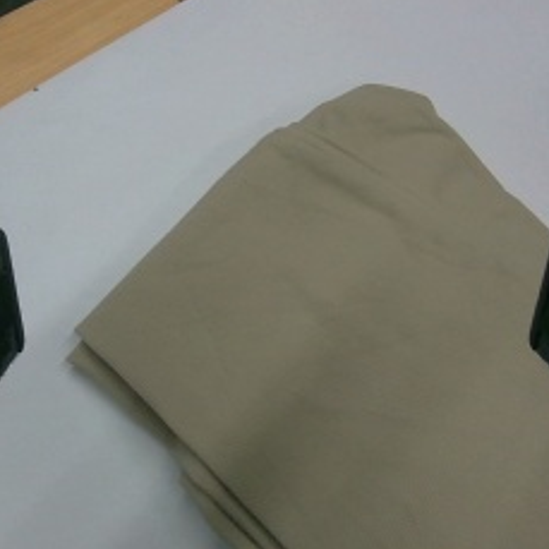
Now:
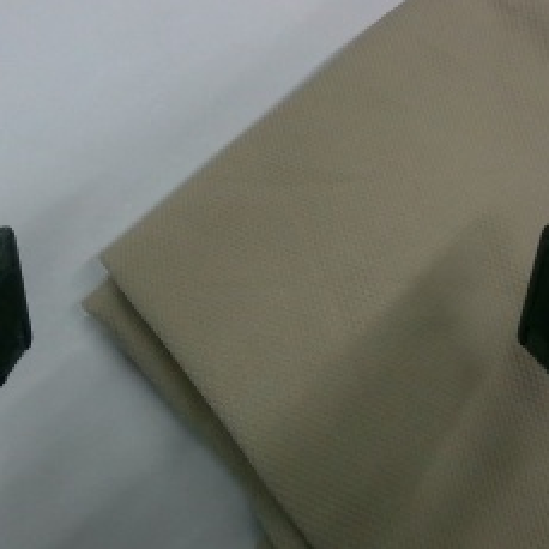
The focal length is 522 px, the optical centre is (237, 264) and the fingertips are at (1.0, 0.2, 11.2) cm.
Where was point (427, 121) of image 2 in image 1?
[267, 223]
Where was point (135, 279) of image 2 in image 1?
[101, 339]
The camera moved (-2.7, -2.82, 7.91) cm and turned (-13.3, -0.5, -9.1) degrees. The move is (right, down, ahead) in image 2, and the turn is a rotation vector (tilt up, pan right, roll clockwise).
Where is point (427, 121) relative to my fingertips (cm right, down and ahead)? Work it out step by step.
In image 1: (267, 223)
Lens distortion: small
Corrected for the turn = (267, 223) rotated by (13.3, 0.5, 9.1) degrees = (289, 103)
Shift in x = 289 − 427 = -138 px
Pixels from centre = 289 − 237 = 52 px
Depth = (focal length × move right − pixels from centre × move ahead) ÷ shift = (522 × (-2.7) − 52 × 7.91) ÷ (-138) = (-1409.4 − 411.32) ÷ (-138) = -1820.72 ÷ (-138) = 13.2 cm
Right of the camera = (x − centre x) × depth ÷ focal length = (427 − 237) × 13.2 ÷ 522 = 4.8 cm
Down from the camera = (y − centre y) × depth ÷ focal length = (121 − 264) × 13.2 ÷ 522 = -3.6 cm
From the fingertips = (right, down, depth) − fingertips = (4.8, -3.6, 13.2) − (1.0, 0.2, 11.2) = (3.8, -3.8, 2.0) cm
Would the fingertips close on that exact spot? no
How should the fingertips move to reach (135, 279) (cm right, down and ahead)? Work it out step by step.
In image 1: (101, 339)
Lens distortion: small
Corrected for the turn = (101, 339) rotated by (13.3, 0.5, 9.1) degrees = (106, 196)
Shift in y = 196 − 279 = -83 px
Pixels from centre = 196 − 264 = -68 px
Depth = (focal length × move down − pixels from centre × move ahead) ÷ shift = (522 × (-2.82) − (-68) × 7.91) ÷ (-83) = (-1472.04 − (-537.88)) ÷ (-83) = -934.16 ÷ (-83) = 11.3 cm
Right of the camera = (x − centre x) × depth ÷ focal length = (135 − 237) × 11.3 ÷ 522 = -2.2 cm
Down from the camera = (y − centre y) × depth ÷ focal length = (279 − 264) × 11.3 ÷ 522 = 0.3 cm
From the fingertips = (right, down, depth) − fingertips = (-2.2, 0.3, 11.3) − (1.0, 0.2, 11.2) = (-3.2, 0.1, 0.1) cm
Would the fingertips close on that exact spot? maybe
